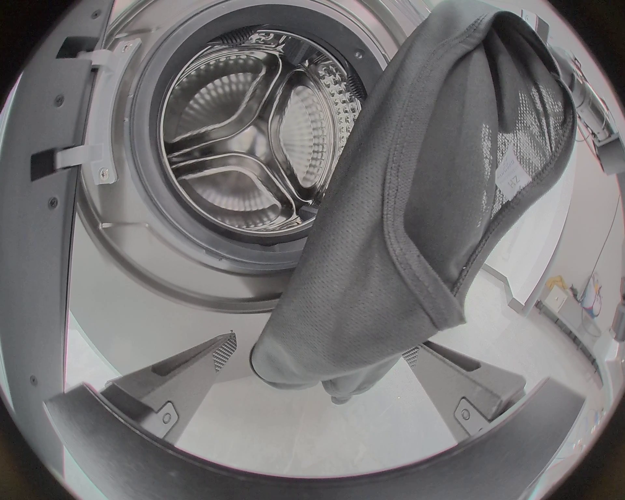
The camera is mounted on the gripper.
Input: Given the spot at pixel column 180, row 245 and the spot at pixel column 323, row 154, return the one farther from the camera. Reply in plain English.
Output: As for the spot at pixel column 180, row 245 and the spot at pixel column 323, row 154, the farther away is the spot at pixel column 323, row 154.
